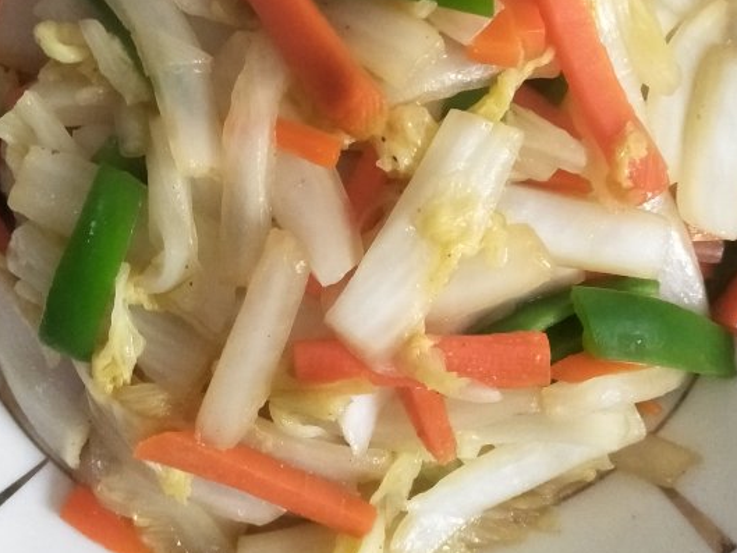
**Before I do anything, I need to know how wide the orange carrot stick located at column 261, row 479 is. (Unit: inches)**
About 0.3 in across.

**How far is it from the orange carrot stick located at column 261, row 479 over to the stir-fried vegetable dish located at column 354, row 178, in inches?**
Straight line: 2.5 in.

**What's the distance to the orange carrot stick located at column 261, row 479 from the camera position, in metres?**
Its depth is about 0.290 m.

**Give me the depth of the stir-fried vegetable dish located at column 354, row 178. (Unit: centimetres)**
The depth is 28.8 cm.

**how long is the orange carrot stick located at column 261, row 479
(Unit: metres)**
Best guess, 0.049 m.

